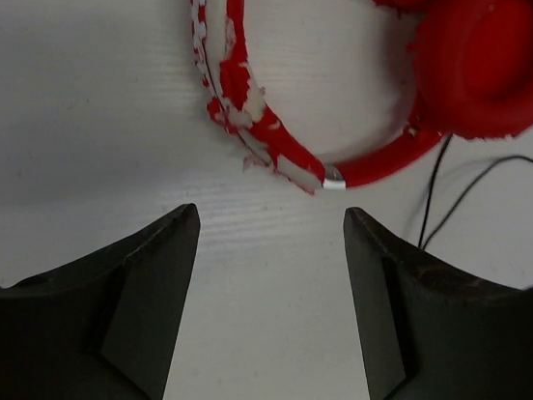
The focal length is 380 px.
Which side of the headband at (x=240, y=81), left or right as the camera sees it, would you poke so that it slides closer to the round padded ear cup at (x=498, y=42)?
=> Left
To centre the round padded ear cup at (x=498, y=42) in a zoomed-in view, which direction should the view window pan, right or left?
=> Right
